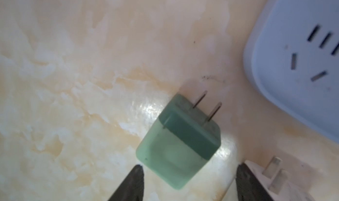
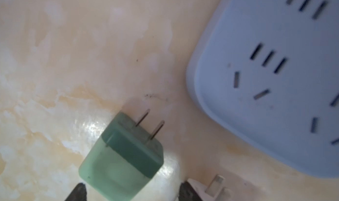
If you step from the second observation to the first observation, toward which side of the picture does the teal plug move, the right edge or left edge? right edge
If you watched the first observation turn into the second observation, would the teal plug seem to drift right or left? left
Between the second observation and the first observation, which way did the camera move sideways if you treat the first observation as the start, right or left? right
